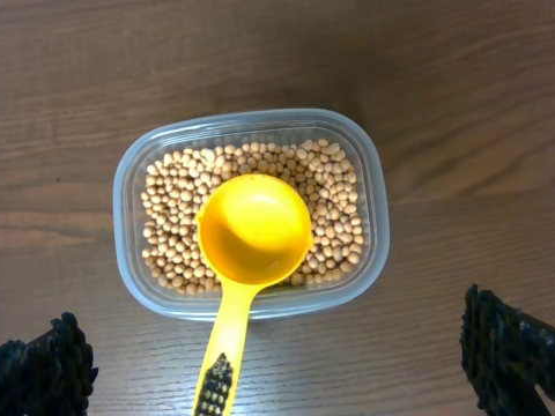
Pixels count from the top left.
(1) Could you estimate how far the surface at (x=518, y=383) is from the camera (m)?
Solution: 0.070 m
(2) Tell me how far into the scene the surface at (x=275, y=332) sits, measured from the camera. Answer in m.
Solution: 0.283 m
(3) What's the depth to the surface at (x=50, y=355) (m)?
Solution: 0.082 m
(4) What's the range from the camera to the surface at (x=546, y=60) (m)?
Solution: 0.299 m
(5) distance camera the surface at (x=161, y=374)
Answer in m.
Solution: 0.283 m
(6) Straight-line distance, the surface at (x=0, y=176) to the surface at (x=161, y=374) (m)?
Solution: 0.211 m
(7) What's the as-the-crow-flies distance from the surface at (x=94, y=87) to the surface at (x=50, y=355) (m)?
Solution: 0.280 m
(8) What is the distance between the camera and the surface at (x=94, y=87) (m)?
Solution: 0.306 m
